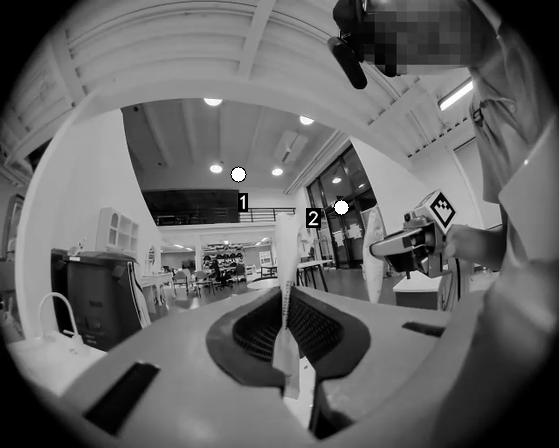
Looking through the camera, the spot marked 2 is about 5.07 m away.
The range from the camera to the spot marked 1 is 6.91 m.
